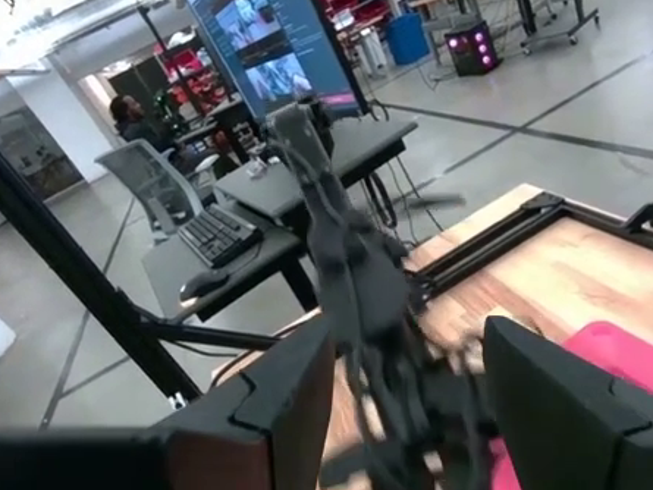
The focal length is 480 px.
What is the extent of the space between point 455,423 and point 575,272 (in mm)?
520

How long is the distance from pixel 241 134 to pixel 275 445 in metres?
3.643

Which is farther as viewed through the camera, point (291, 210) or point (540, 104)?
point (540, 104)

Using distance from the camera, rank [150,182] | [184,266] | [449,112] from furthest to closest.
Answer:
1. [449,112]
2. [150,182]
3. [184,266]

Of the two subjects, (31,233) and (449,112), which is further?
(449,112)

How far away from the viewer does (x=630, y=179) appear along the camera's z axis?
245.7cm

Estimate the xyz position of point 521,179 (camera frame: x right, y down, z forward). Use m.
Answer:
(1.250, -0.418, 2.979)

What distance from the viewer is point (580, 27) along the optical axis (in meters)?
4.829

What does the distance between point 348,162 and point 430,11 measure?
573.9cm

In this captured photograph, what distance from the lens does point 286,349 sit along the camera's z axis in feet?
0.280

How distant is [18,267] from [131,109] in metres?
2.837

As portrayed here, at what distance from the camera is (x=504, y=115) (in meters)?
3.955

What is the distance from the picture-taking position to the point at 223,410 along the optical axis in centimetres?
6.4

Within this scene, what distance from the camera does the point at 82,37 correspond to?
537.5cm

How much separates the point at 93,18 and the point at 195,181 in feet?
10.885

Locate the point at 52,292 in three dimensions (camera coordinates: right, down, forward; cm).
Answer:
(-283.3, 49.8, 519.0)

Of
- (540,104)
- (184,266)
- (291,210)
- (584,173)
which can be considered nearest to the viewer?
(291,210)

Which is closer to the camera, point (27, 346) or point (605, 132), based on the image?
point (605, 132)

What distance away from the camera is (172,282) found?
1.297m

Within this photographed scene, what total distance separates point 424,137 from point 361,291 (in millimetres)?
4344

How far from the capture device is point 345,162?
1.272 metres

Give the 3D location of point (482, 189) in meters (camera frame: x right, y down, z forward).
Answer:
(1.032, -0.364, 3.106)

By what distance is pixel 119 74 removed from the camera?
5439 mm
